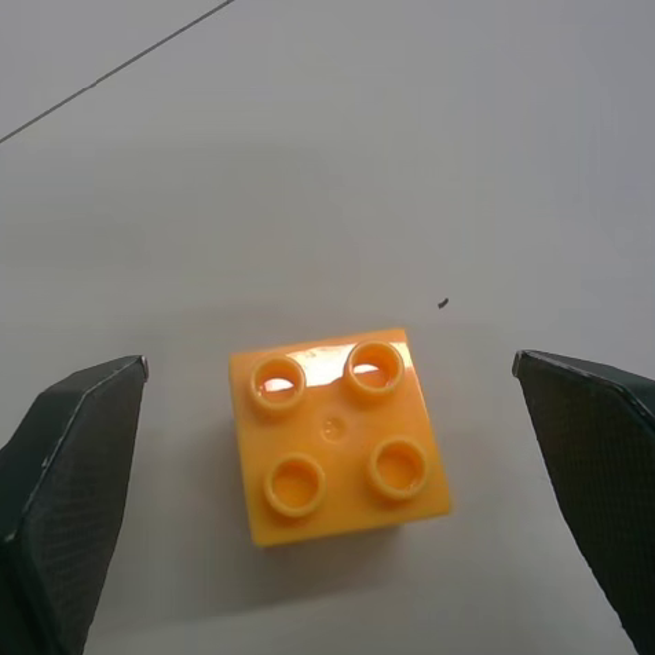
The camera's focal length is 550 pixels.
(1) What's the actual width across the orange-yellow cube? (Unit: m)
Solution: about 0.034 m
